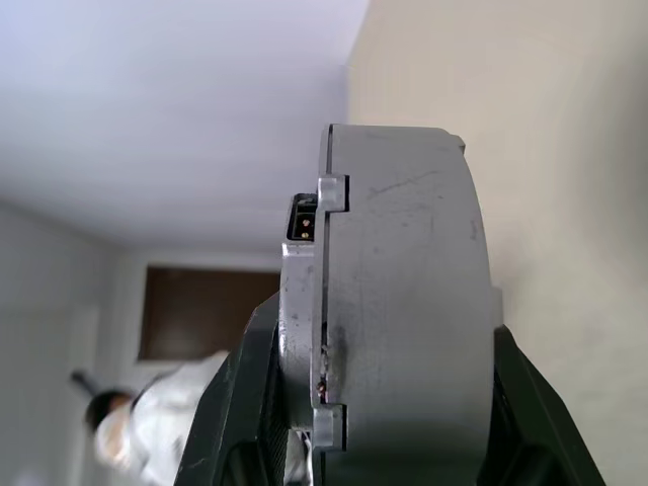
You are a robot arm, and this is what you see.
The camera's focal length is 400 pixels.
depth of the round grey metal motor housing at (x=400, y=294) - 6 cm
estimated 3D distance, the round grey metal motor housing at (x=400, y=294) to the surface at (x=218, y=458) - 4 cm
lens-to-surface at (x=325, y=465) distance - 6 cm
